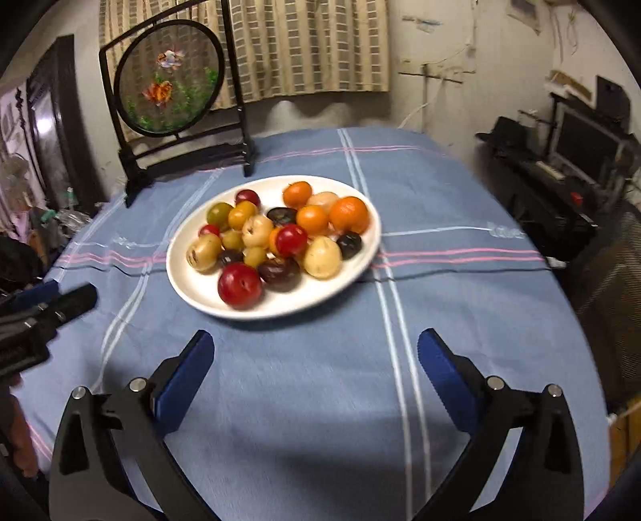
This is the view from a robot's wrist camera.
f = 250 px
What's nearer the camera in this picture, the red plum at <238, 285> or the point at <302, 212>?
the red plum at <238, 285>
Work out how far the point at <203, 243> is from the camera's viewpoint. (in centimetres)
~25.2 centimetres
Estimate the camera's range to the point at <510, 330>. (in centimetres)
~17.4 centimetres
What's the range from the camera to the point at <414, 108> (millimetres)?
~937 millimetres
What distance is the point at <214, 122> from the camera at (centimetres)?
~100.2 centimetres
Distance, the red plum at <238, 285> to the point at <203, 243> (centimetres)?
~8.5 centimetres
